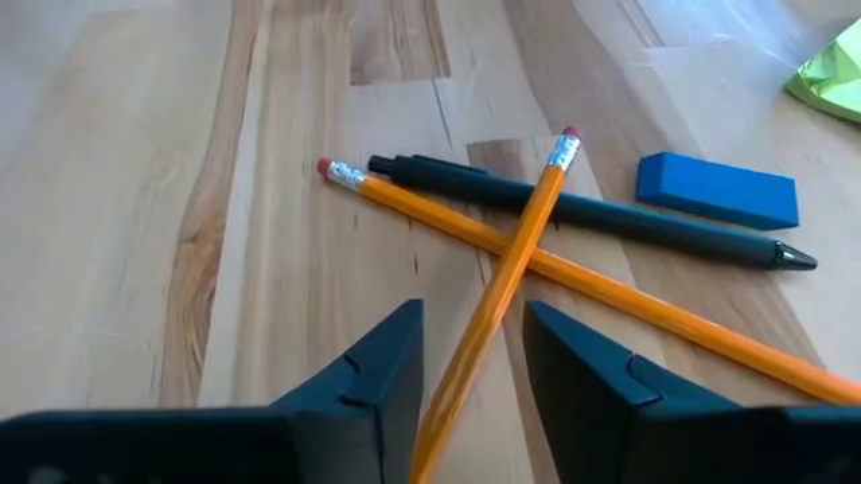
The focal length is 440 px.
Camera frame question: should the TCP go up or down to point at the dark pen? up
how far left right up down to get on the orange pencil at pixel (x=787, y=369) 8.4cm right, 1.8cm down
Is the small blue block less than 20cm from the gripper's fingertips? Answer yes or no. yes
sideways offset the dark pen vs gripper 0.3cm left
What's the forward offset of the dark pen from the fingertips along the tool axis? about 5.4cm
